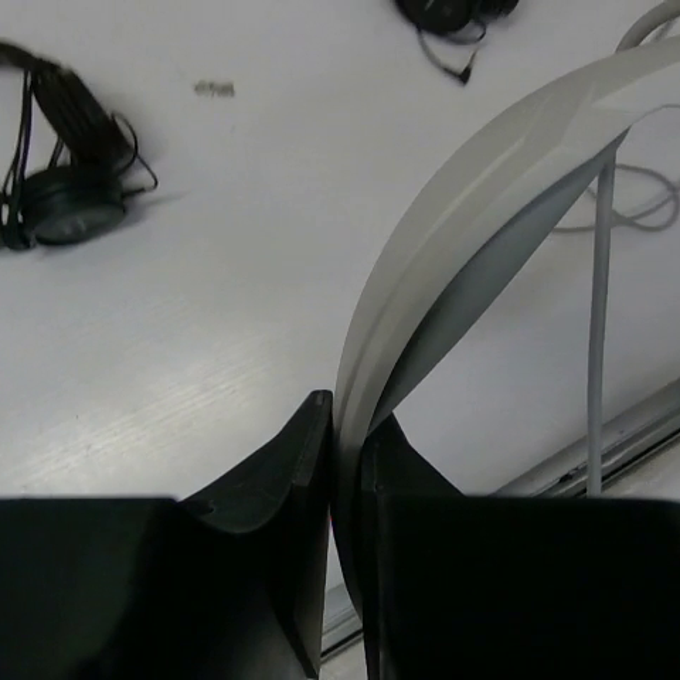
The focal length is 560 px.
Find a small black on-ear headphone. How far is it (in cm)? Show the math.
Pixel: (68, 204)
Endpoints: (38, 57), (38, 242)
Apparent size = 242 - 57 = 185 px
True size ≈ 12.5 cm
Depth = focal length · true size / apparent size = 560 · 12.5 / 185 = 37.8 cm
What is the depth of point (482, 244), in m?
0.099
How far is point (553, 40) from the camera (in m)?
0.483
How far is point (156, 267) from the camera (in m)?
0.416
